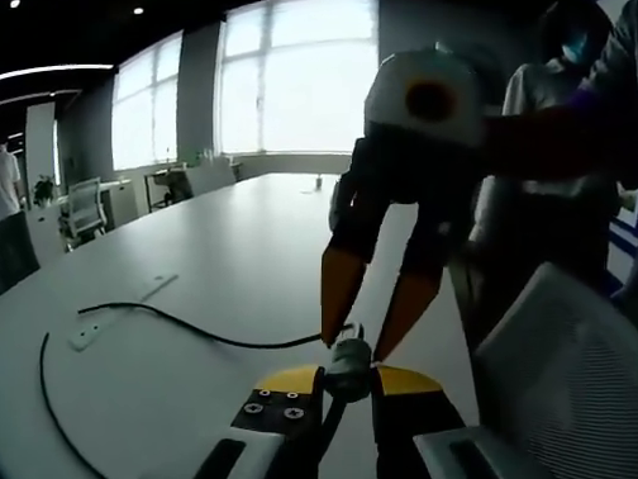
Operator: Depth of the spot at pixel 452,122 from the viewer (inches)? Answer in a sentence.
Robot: The spot at pixel 452,122 is at a depth of 4.9 in.
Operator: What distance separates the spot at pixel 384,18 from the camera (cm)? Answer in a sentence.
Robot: In camera coordinates, the spot at pixel 384,18 has a depth of 179.2 cm.
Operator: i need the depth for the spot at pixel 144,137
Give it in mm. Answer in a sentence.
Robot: The range from the camera to the spot at pixel 144,137 is 3350 mm.
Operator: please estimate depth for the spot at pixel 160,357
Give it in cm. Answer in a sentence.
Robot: Measured from the camera, the spot at pixel 160,357 is 30.8 cm away.
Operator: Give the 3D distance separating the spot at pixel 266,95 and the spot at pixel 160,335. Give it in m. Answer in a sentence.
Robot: The real-world distance between the spot at pixel 266,95 and the spot at pixel 160,335 is approximately 2.734 m.
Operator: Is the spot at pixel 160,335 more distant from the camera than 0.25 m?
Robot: Yes.
